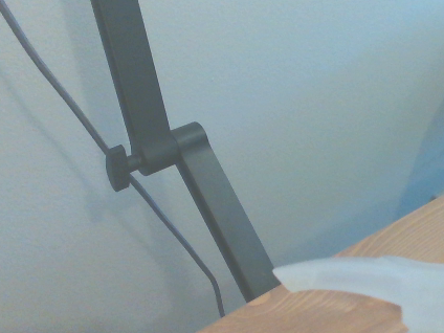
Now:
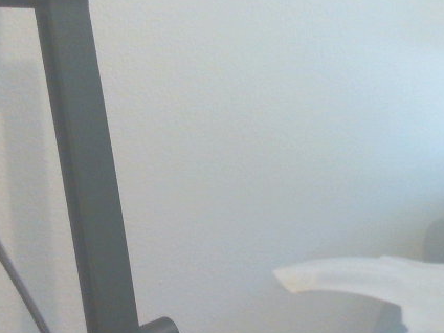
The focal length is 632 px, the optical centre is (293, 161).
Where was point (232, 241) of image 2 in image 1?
[282, 40]
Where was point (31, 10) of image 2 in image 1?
out of view
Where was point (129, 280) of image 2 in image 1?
[159, 92]
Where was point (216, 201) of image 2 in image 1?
[263, 2]
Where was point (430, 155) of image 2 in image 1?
out of view
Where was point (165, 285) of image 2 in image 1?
[218, 81]
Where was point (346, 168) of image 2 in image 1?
out of view
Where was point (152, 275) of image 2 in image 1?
[204, 73]
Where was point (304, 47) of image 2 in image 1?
out of view
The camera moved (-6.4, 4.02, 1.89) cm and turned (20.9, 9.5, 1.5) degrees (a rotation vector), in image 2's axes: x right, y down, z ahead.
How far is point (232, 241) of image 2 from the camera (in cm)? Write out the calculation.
Match in image 1: (282, 40)
Lens distortion: small
With the camera's turn undone = (282, 40) rotated by (-20.9, -9.5, -1.5) degrees = (175, 275)
Shift in x = 175 - 232 = -57 px
Pixels from centre = 175 - 293 = -118 px
Depth = (focal length · move right - pixels from centre · move ahead) / shift = (632 · (-6.4) - (-118) · 1.89) / (-57) = (-4044.8 - (-223.02)) / (-57) = -3821.78 / (-57) = 67.0 cm
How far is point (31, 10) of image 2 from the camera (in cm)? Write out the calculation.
Match in image 1: out of view, so can't triangulate
Depth by eye ≈ 46.8 cm
